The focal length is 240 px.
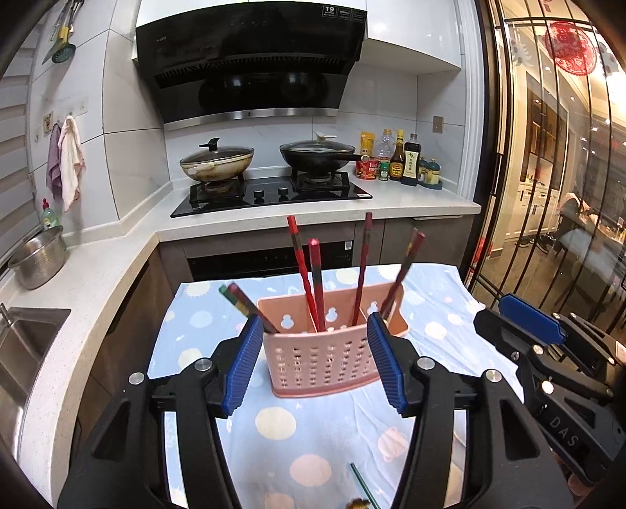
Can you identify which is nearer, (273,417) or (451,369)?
(273,417)

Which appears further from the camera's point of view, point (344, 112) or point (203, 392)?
point (344, 112)

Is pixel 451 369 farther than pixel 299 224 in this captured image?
No

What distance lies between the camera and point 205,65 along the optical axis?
0.655 meters

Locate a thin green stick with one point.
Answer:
[362,484]

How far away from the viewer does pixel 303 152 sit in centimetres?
86.6

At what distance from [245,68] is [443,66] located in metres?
0.939

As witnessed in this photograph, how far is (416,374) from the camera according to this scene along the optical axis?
0.073 metres

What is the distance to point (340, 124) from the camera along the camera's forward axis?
3.823 feet

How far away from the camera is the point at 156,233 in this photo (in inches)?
25.59

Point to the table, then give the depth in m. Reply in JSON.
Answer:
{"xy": [273, 426], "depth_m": 0.255}

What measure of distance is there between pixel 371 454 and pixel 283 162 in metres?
1.255

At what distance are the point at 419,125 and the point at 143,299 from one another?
1.585 meters

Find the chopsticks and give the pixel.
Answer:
[317,282]

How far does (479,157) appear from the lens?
0.850m

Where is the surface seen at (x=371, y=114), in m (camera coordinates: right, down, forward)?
(0.328, -0.787, 1.168)

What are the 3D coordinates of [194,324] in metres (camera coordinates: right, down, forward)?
(-0.228, 0.135, 0.407)

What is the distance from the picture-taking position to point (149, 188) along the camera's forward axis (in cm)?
84.9

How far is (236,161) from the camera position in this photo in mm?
829

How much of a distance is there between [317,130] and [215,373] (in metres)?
1.289

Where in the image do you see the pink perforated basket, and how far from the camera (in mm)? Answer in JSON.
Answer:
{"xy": [324, 364], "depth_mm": 266}
